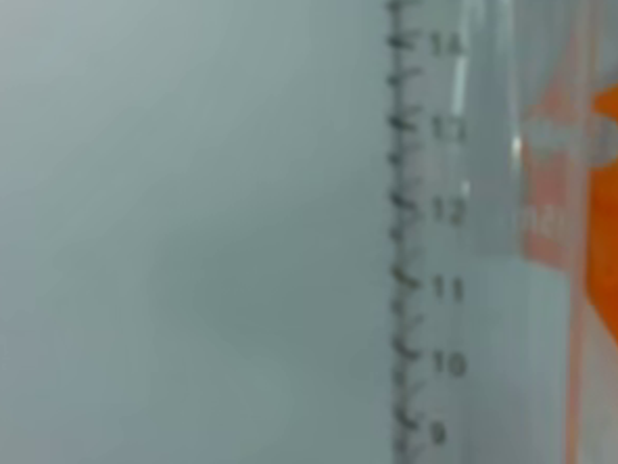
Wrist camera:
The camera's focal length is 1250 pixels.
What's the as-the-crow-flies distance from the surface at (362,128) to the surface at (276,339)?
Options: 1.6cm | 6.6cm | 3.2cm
6.6cm
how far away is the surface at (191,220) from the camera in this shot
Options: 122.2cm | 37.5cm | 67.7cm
37.5cm
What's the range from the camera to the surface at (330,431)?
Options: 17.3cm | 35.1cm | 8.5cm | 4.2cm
35.1cm
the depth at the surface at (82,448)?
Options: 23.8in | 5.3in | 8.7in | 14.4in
14.4in
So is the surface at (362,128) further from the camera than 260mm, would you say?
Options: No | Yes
Yes
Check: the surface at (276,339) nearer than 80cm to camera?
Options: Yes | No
Yes
